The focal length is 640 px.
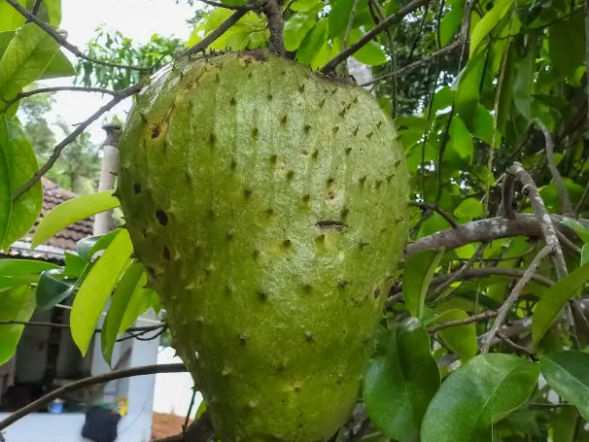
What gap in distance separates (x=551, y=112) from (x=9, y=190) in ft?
3.46

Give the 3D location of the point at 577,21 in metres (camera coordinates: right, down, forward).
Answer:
(0.46, -0.32, 1.03)

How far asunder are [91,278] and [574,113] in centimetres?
92

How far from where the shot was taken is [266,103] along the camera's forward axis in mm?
439

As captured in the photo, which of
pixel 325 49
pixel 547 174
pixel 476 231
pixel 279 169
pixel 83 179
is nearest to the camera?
pixel 279 169

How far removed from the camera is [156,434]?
6.78 meters

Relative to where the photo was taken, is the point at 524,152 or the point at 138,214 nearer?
the point at 138,214

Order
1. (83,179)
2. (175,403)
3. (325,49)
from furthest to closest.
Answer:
1. (83,179)
2. (175,403)
3. (325,49)

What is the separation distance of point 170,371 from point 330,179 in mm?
325

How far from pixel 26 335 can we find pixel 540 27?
4.76m

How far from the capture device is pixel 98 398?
575 cm

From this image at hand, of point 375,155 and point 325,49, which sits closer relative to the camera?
point 375,155

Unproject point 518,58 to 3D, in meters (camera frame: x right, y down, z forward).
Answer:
(0.40, -0.29, 1.13)

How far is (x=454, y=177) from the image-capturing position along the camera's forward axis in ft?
4.25

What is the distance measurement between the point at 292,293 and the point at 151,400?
18.3 feet

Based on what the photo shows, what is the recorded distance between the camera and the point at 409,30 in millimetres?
2052

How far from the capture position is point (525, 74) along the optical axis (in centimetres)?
104

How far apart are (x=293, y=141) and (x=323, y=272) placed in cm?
9

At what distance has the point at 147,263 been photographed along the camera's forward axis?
46cm

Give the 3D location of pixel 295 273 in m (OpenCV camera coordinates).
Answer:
(0.00, 0.03, 0.40)

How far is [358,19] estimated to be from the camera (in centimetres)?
109

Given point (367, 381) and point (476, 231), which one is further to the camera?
point (476, 231)

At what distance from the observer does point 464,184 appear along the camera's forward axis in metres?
1.59
